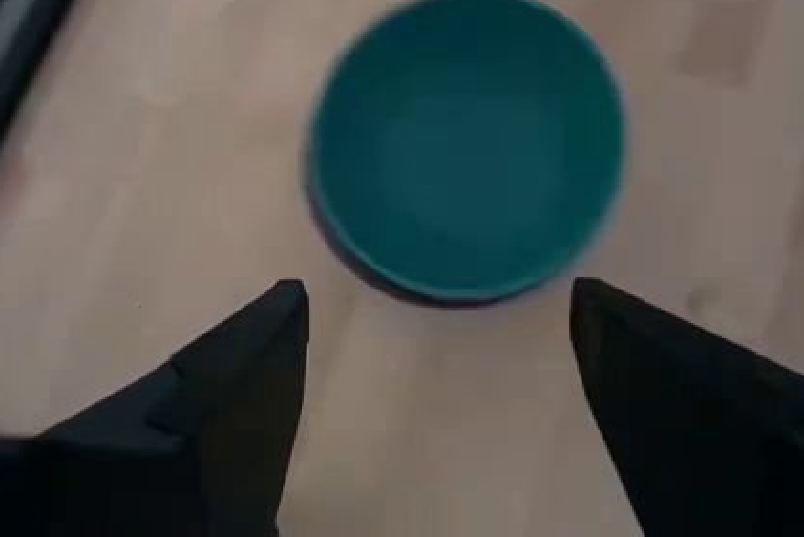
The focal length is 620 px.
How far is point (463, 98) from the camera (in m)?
0.33
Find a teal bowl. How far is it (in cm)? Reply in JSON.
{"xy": [466, 142], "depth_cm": 33.0}
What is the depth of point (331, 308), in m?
0.38
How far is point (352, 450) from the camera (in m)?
0.36
